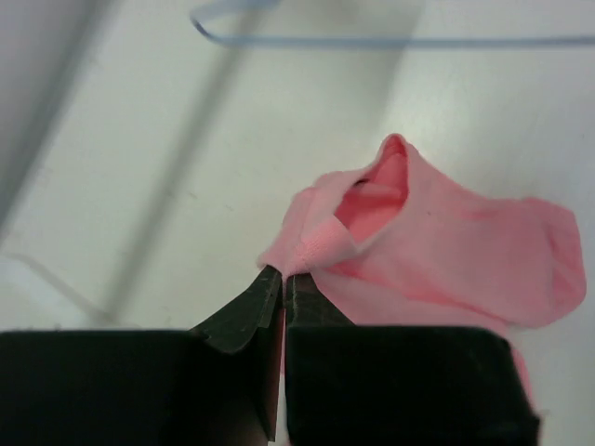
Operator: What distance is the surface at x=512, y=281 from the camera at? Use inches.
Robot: 12.9
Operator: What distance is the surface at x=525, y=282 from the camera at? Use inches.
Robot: 12.9
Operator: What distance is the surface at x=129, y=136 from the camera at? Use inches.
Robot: 16.8
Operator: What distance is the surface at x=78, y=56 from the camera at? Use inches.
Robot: 18.1
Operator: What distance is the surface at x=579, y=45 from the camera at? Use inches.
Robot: 13.7
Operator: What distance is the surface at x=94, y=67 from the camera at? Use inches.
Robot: 17.5
